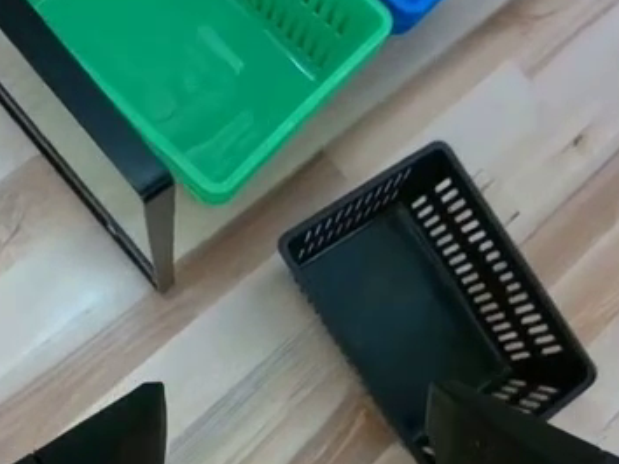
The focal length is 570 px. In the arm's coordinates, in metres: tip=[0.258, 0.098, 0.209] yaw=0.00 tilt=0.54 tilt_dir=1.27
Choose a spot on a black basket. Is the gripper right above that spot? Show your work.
Black basket: at (417, 279)
Spot straight below the gripper: (197, 407)
Offset right in the image ≈ 0.136 m
Offset up in the image ≈ 0.079 m
Image right, in the arm's axes = (cos(yaw), sin(yaw)) = (cos(0.00), sin(0.00)) = (1.000, 0.000)
Image up, in the arm's axes = (-sin(yaw), cos(yaw)) = (0.000, 1.000)
Move = offset right * image right + offset up * image up = 0.136 * (1.000, 0.000) + 0.079 * (0.000, 1.000) = (0.136, 0.079) m
Target = tip + move = (0.258, 0.098) + (0.136, 0.079) = (0.394, 0.177) m
Length of the move = sqrt(0.136^2 + 0.079^2) = 0.157 m
Lined up (within 0.02 m)? 0.157 >= 0.02, so no
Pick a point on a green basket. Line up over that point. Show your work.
Green basket: at (217, 63)
Spot straight below the gripper: (197, 407)
Offset right in the image ≈ 0.002 m
Offset up in the image ≈ 0.172 m
Image right, in the arm's axes = (cos(yaw), sin(yaw)) = (cos(0.00), sin(0.00)) = (1.000, 0.000)
Image up, in the arm's axes = (-sin(yaw), cos(yaw)) = (0.000, 1.000)
Move = offset right * image right + offset up * image up = 0.002 * (1.000, 0.000) + 0.172 * (0.000, 1.000) = (0.002, 0.172) m
Target = tip + move = (0.258, 0.098) + (0.002, 0.172) = (0.260, 0.270) m
Length of the move = sqrt(0.002^2 + 0.172^2) = 0.172 m
Lined up to begin with (within 0.02 m)? 0.172 >= 0.02, so no
